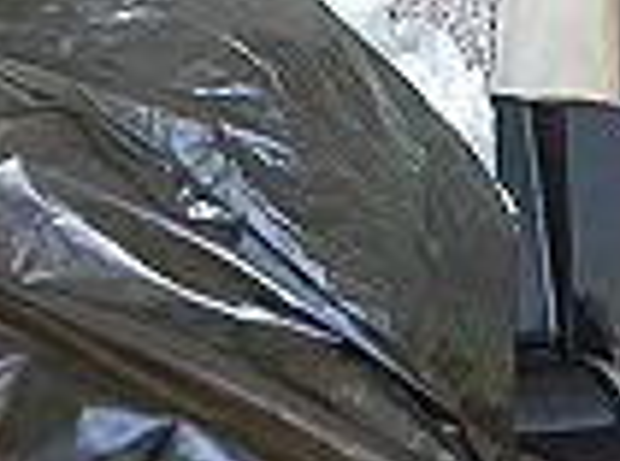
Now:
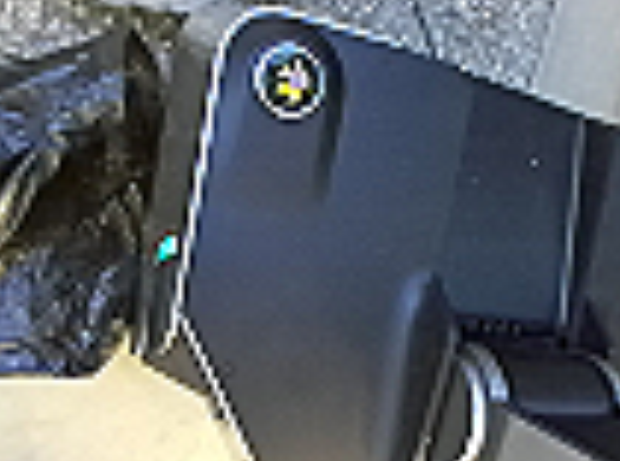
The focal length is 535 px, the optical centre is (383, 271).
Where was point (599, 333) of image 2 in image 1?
[599, 333]
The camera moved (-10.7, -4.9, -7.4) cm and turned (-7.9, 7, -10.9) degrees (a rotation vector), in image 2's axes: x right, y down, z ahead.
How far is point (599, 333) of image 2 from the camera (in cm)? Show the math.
Same point in image 1: (599, 333)
Lens distortion: small
Without the rotation = (599, 333) rotated by (7.9, -7, 10.9) degrees = (517, 290)
Parallax in x = 517 - 599 = -82 px
Pixels from centre = 517 - 383 = 134 px
Depth = (focal length · move right - pixels from centre · move ahead) / parallax = (535 · (-10.7) - 134 · (-7.4)) / (-82) = (-5724.5 - (-991.6)) / (-82) = -4732.9 / (-82) = 57.7 cm
